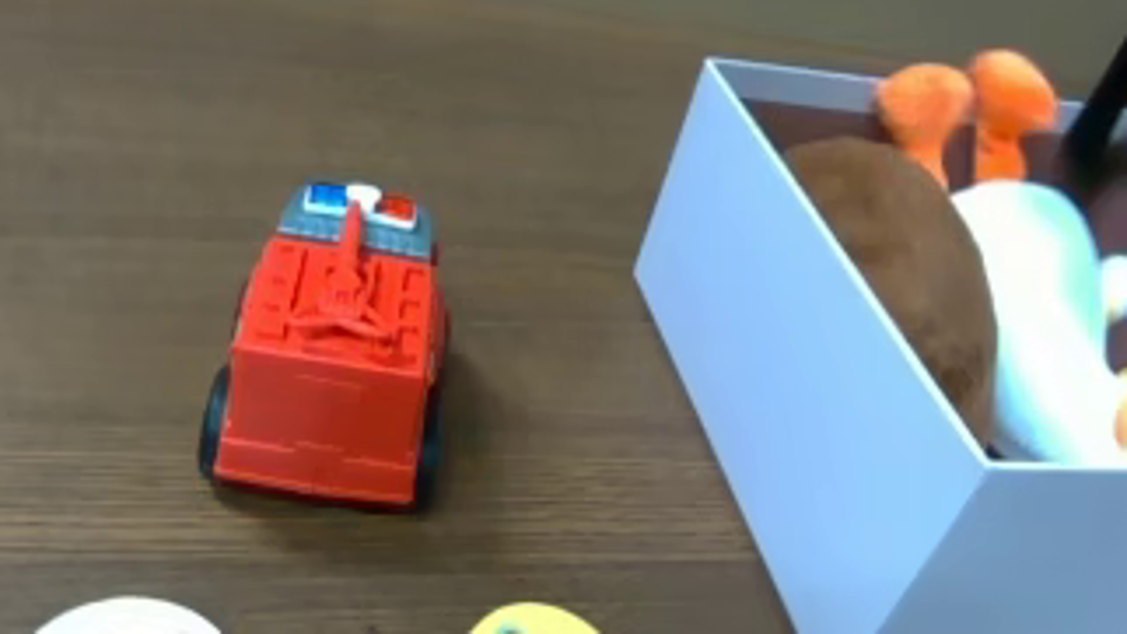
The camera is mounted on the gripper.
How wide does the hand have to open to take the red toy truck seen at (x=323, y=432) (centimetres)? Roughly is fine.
5 centimetres

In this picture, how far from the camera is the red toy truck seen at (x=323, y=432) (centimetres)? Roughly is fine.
28 centimetres

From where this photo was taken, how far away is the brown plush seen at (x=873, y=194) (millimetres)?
351 millimetres

